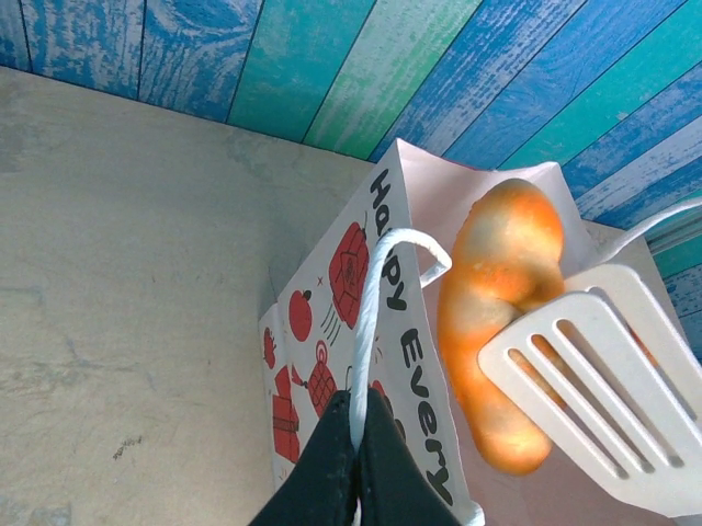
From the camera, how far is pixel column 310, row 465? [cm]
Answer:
Looks like 6.2 centimetres.
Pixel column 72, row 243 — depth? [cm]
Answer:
It's roughly 35.7 centimetres from the lens.
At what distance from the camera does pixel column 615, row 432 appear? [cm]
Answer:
15.5 centimetres, roughly.
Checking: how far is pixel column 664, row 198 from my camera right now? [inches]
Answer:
Roughly 29.2 inches.
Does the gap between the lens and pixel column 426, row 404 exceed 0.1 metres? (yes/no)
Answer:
Yes
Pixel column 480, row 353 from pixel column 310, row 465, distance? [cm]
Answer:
I'd say 12.2 centimetres.
